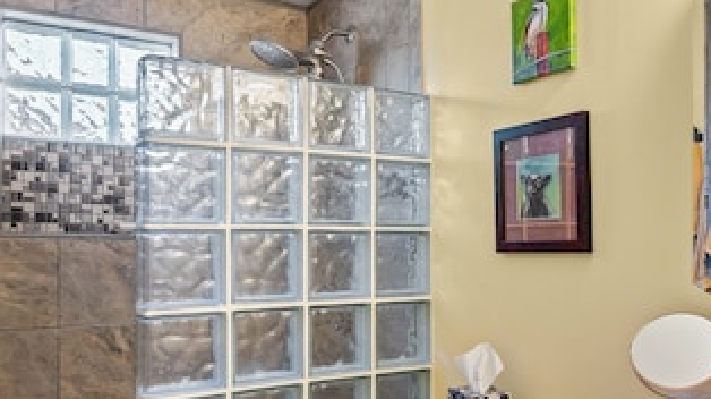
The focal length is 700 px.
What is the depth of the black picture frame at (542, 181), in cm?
173.1
